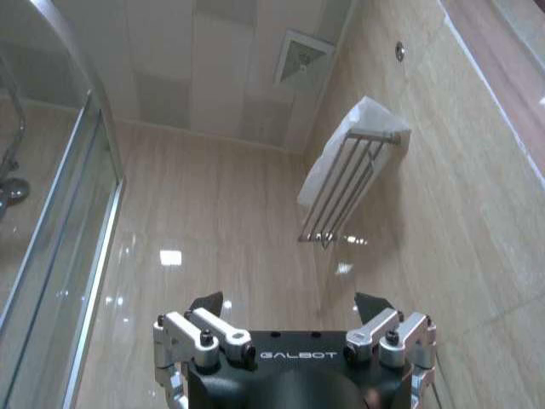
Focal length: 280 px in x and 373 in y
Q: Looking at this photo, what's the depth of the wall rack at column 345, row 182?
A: 1.116 meters
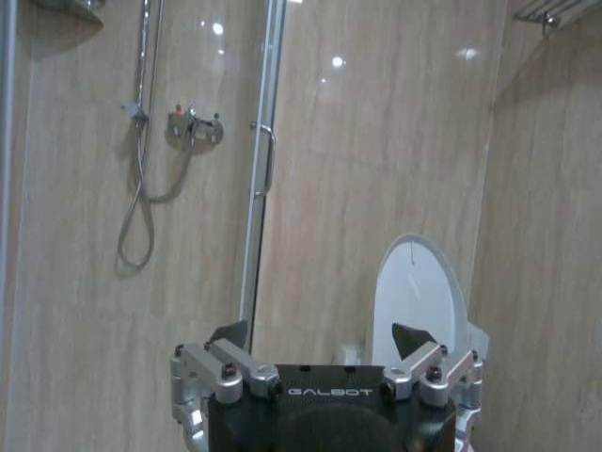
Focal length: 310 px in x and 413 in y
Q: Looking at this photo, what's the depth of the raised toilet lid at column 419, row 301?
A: 1.213 meters
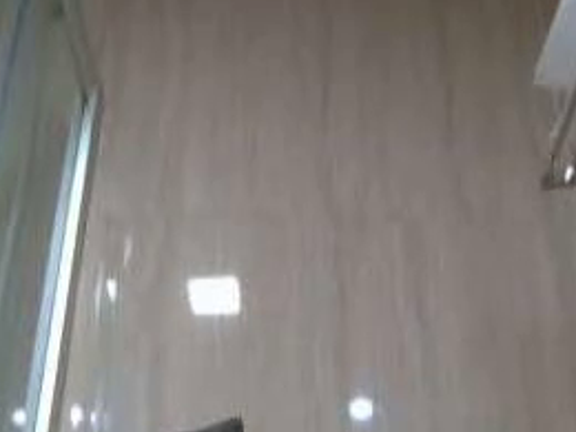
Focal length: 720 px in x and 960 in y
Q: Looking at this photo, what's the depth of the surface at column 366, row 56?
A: 1.765 meters
